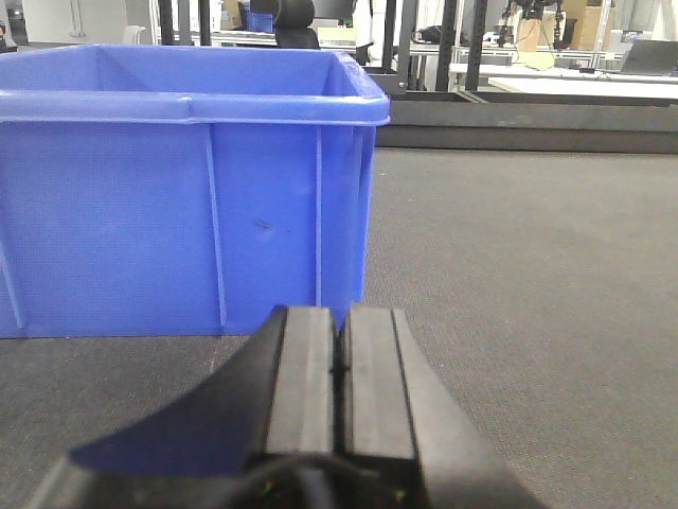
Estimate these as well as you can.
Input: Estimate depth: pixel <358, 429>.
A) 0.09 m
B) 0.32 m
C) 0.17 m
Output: A
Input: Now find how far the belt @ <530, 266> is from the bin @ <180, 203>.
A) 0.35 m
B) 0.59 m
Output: A
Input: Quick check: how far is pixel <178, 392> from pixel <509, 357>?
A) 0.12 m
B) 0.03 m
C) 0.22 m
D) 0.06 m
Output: C
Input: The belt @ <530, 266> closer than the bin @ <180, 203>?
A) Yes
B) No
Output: B
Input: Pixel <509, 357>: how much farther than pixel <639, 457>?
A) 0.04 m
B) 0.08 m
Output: B
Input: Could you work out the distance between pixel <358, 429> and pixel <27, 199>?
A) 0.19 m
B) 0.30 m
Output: B
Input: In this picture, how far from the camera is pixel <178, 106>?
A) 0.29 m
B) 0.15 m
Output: A
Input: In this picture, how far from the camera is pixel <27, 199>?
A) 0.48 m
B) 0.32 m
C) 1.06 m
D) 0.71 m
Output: B
